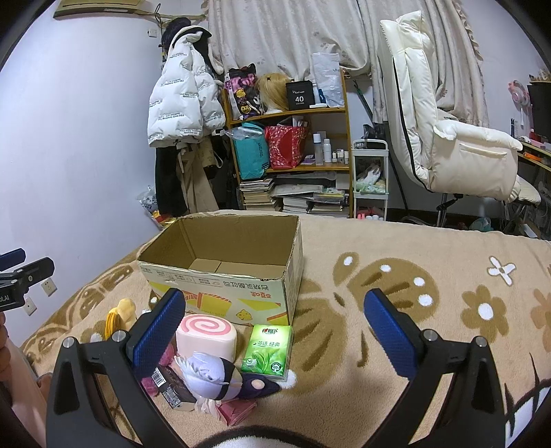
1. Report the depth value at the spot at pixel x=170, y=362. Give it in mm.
218
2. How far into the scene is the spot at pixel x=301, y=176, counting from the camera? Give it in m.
1.21
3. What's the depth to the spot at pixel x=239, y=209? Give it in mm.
1396
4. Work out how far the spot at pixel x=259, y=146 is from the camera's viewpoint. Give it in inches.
44
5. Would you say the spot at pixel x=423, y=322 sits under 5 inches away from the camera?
no
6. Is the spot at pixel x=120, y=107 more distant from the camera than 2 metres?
no
